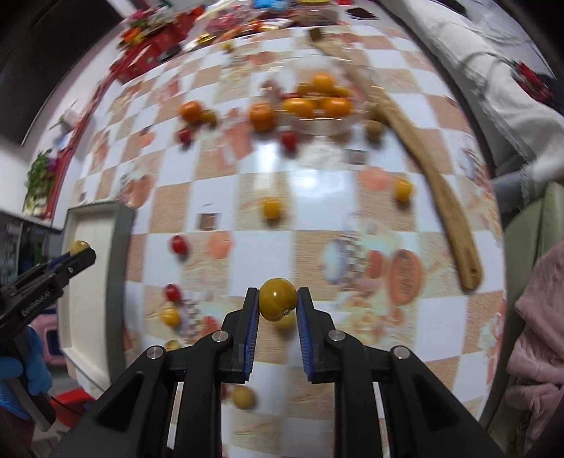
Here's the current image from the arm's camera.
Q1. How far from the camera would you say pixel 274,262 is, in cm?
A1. 20.7

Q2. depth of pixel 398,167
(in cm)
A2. 19.9

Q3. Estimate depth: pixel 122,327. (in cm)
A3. 23.2

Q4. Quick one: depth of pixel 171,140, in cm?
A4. 27.6

